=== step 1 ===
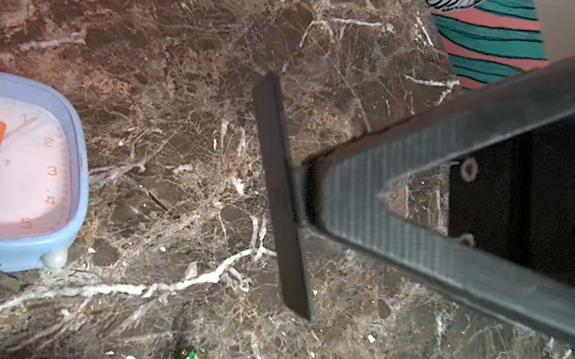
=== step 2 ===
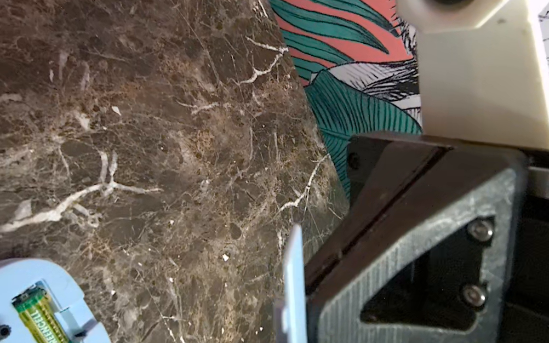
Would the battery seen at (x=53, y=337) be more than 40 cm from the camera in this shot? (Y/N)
N
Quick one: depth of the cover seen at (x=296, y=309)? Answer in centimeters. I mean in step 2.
8.4
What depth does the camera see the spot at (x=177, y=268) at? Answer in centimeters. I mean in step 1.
28.0
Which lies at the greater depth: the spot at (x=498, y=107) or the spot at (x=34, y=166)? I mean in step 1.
spot at (x=34, y=166)
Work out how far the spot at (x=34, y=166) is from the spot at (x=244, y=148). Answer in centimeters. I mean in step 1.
16.7
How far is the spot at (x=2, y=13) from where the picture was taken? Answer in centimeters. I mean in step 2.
25.8
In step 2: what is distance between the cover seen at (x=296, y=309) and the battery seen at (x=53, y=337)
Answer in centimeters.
16.8
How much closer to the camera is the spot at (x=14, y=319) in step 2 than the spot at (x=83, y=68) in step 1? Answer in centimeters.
9.8
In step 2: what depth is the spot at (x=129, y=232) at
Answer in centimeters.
28.7
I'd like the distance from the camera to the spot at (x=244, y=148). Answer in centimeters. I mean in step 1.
34.7
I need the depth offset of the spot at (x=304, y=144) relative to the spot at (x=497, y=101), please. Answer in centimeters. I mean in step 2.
43.7
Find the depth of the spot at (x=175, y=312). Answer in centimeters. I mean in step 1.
27.0
